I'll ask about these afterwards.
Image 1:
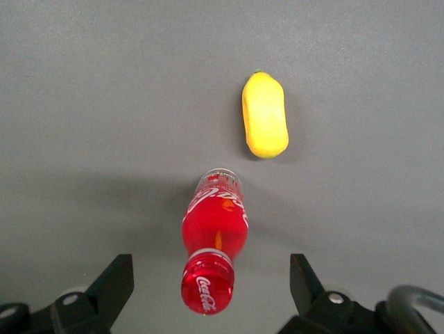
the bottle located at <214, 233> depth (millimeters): 173
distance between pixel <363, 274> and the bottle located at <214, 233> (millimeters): 263
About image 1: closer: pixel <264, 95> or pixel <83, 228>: pixel <264, 95>
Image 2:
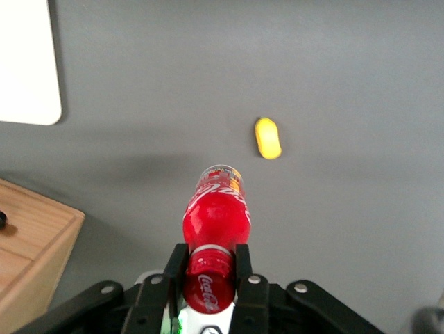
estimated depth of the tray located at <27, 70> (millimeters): 493
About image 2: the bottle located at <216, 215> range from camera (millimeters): 179
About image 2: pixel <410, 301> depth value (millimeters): 796
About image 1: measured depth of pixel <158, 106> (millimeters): 294
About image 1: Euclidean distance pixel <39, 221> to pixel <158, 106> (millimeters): 203
